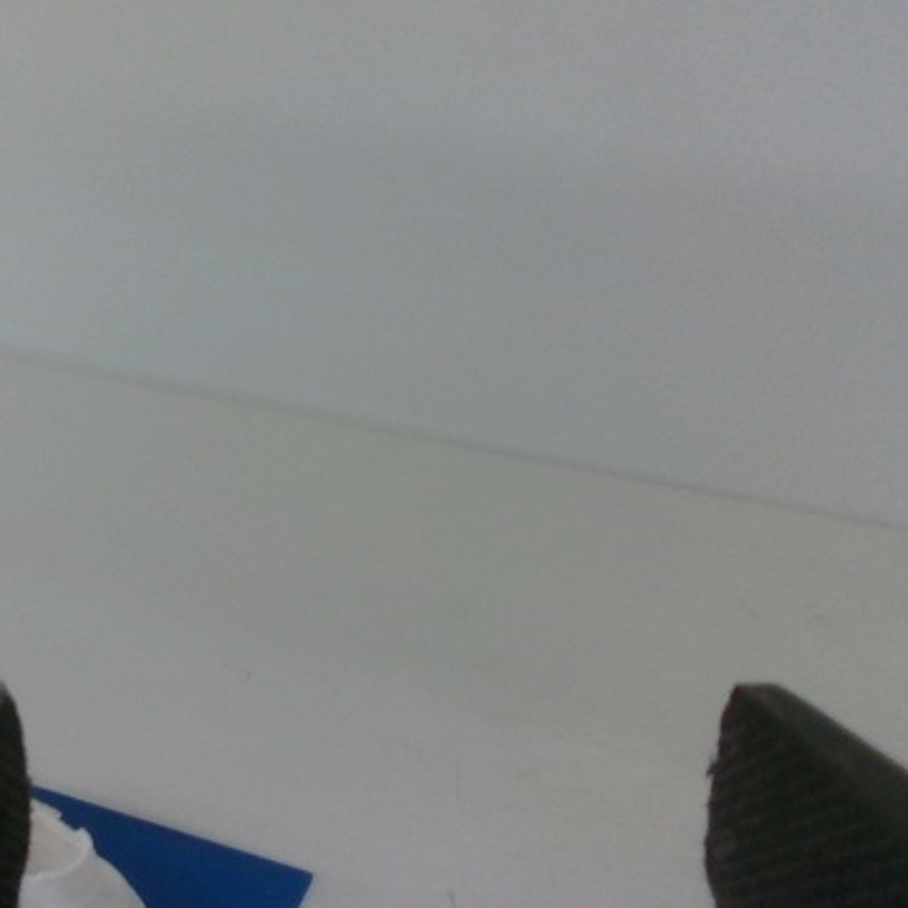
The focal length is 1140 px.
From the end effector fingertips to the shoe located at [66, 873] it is 28 cm.
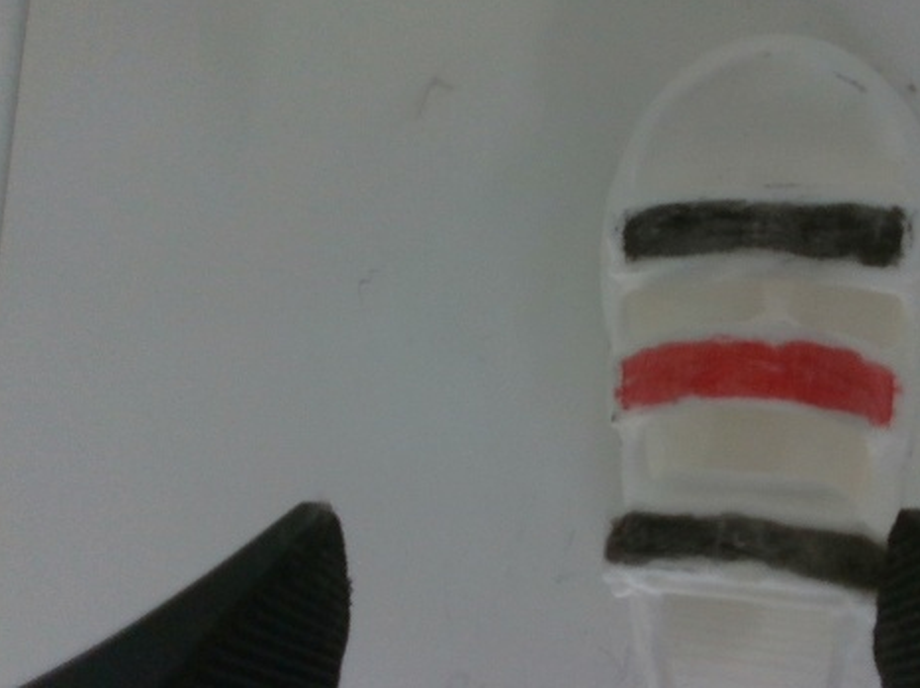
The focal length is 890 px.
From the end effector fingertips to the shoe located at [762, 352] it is 4 cm.
